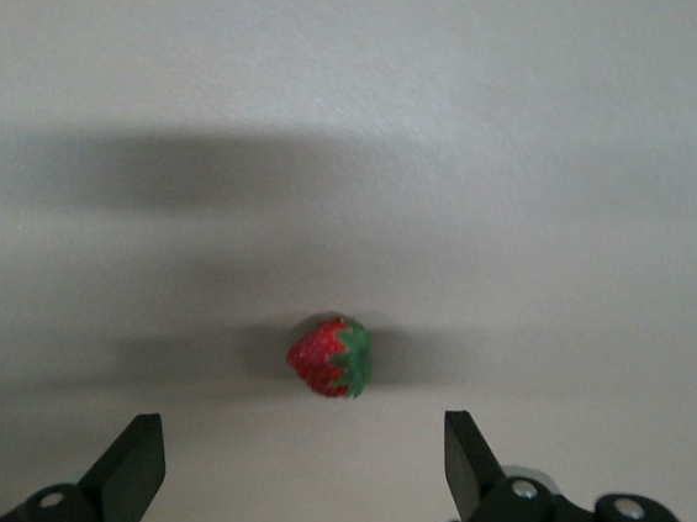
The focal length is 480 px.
From the image, the width of the strawberry is estimated at 0.032 meters.
The depth of the strawberry is 0.190 meters.
